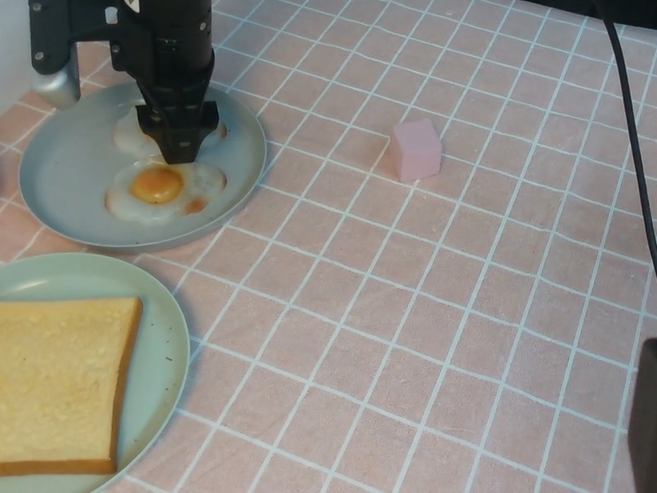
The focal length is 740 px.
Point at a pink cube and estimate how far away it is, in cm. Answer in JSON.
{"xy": [415, 150], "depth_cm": 62.2}
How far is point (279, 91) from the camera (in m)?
0.716
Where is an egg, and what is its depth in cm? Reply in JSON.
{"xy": [157, 193], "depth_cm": 60.1}
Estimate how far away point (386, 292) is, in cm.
56.5
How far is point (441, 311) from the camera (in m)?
0.556
